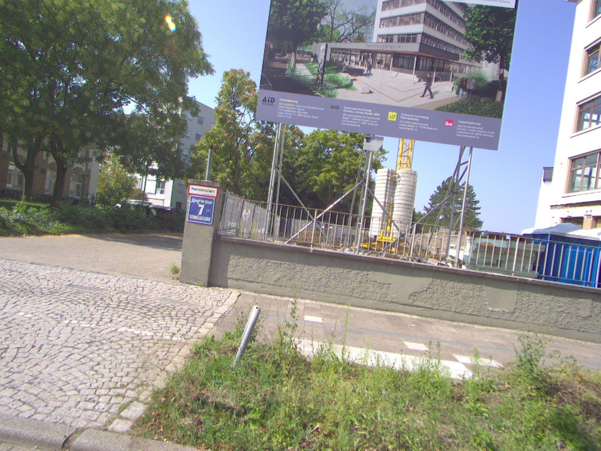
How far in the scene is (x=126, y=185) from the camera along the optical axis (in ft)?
175

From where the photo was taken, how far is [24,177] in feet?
84.3

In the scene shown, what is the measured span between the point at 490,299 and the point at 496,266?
1.54 metres

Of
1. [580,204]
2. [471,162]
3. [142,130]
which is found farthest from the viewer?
[580,204]

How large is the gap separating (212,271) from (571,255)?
6911mm

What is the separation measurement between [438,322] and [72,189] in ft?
123

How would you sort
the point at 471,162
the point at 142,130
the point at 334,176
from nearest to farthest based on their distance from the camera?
the point at 471,162, the point at 142,130, the point at 334,176

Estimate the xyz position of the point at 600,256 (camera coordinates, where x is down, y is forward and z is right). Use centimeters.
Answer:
(65, 819, 640)

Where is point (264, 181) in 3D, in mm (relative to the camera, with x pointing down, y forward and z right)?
(-3918, 34362, -3384)

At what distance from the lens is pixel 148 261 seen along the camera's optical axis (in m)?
9.35

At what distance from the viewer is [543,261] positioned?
840 centimetres

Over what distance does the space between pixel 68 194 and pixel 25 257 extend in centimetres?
3102

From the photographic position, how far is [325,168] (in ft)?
106

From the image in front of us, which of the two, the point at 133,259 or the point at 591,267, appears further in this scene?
the point at 133,259

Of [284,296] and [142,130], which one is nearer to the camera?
[284,296]

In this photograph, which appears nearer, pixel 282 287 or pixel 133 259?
pixel 282 287

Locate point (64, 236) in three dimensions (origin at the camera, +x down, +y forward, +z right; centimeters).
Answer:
(34, 1192, -780)

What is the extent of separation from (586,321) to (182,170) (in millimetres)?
18349

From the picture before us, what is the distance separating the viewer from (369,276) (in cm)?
718

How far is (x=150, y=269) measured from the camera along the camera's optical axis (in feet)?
26.1

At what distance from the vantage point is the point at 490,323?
7.12 metres

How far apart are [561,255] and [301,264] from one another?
574 cm

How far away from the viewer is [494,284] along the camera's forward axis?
714cm
